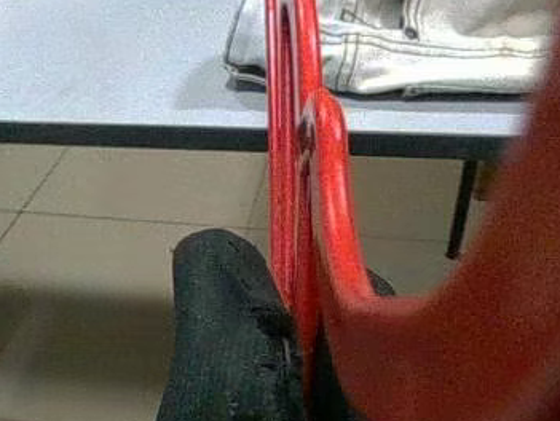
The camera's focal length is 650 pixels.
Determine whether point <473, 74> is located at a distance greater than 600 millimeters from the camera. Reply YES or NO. NO.
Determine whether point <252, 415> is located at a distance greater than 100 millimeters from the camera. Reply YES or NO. NO.
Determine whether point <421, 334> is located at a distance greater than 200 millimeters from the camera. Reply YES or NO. NO.
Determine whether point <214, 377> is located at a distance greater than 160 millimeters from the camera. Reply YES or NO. NO.
